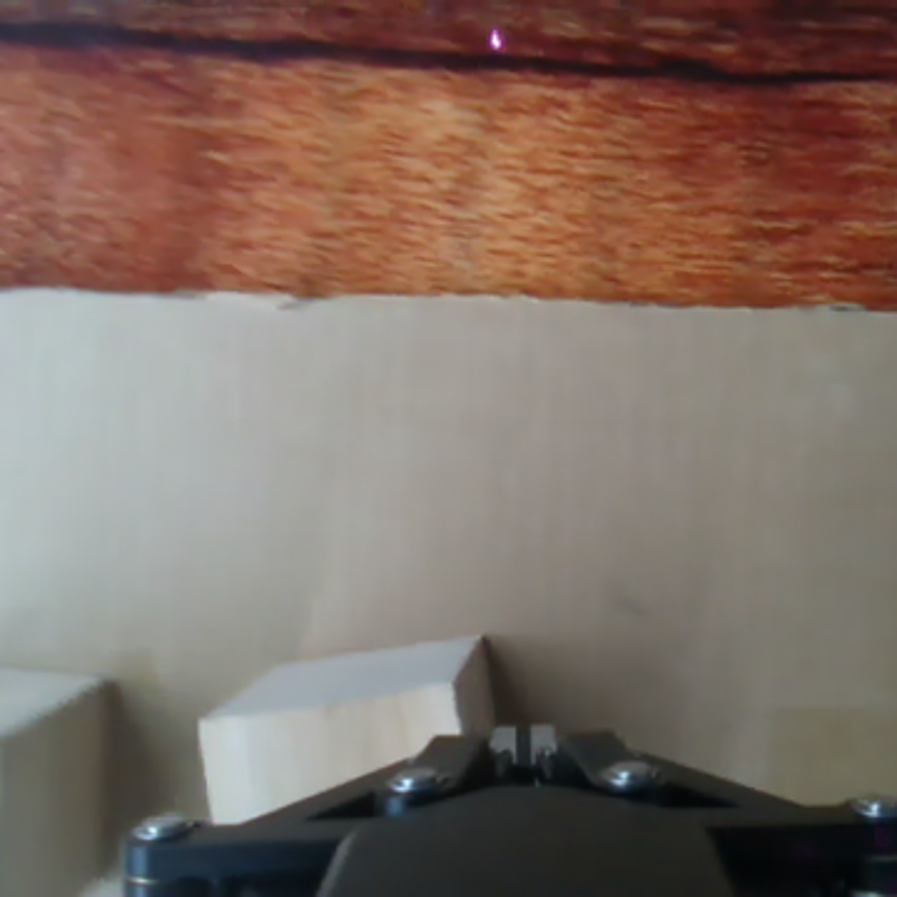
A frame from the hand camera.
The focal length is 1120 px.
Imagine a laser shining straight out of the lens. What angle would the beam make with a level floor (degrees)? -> ~82 degrees
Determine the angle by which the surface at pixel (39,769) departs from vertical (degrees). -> ~1 degree
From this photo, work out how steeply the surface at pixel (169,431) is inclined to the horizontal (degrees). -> ~2 degrees
